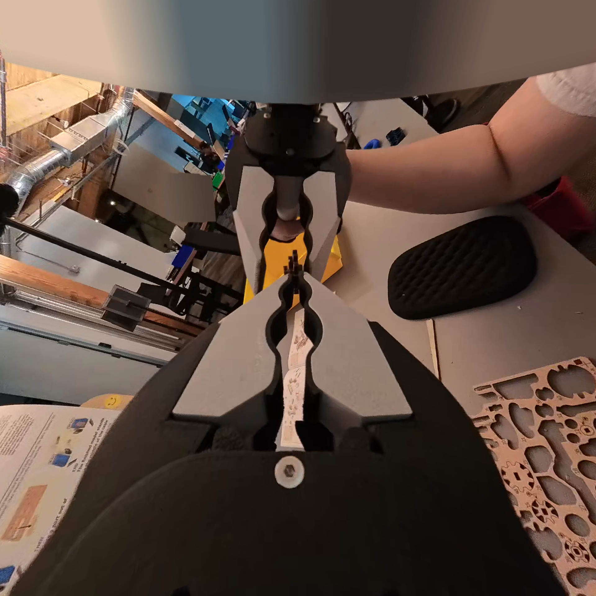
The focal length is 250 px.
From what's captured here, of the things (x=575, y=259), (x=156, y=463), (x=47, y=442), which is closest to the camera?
(x=156, y=463)

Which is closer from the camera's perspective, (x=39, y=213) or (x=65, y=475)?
(x=65, y=475)

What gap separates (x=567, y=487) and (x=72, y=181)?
6465 mm

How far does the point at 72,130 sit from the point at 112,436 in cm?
586.1

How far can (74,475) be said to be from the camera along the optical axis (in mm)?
389

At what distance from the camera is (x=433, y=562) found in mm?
40

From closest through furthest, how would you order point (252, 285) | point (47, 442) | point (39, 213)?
point (252, 285) < point (47, 442) < point (39, 213)

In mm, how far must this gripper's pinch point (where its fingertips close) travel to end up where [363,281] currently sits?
375

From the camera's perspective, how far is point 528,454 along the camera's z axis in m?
0.230

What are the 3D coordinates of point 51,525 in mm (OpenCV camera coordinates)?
(-345, 319, 351)

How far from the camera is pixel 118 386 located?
12.695 feet

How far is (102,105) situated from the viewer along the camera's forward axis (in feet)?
15.602

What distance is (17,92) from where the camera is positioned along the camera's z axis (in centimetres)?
337.7

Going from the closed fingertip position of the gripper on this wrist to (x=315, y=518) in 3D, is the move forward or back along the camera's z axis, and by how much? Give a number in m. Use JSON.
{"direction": "back", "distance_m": 0.109}

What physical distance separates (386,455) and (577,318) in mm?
313

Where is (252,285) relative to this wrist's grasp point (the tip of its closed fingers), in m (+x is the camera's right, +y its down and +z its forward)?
(-0.030, 0.006, 0.013)

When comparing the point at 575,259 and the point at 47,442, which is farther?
the point at 47,442

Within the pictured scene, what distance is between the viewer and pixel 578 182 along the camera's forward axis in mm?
907

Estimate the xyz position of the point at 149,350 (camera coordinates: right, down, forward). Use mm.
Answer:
(-2351, 836, 3950)

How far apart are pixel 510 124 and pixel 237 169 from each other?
0.296 m

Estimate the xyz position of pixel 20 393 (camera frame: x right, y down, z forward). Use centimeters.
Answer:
(-375.4, 128.8, 338.4)

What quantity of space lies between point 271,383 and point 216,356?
0.022 m

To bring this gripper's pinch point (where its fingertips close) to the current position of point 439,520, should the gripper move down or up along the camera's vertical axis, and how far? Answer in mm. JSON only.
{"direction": "down", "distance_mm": 53}

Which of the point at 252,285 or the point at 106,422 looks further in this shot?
the point at 106,422

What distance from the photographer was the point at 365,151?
295mm

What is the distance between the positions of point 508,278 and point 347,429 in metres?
0.327

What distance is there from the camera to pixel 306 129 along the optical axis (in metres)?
0.200
